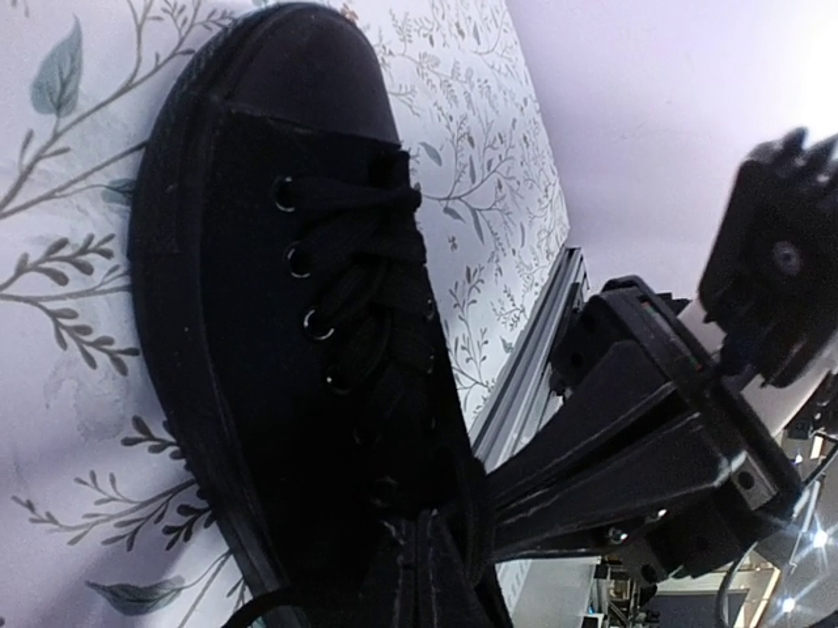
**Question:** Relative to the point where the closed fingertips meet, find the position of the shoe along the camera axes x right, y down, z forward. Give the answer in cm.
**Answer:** (-3.0, -4.7, 0.9)

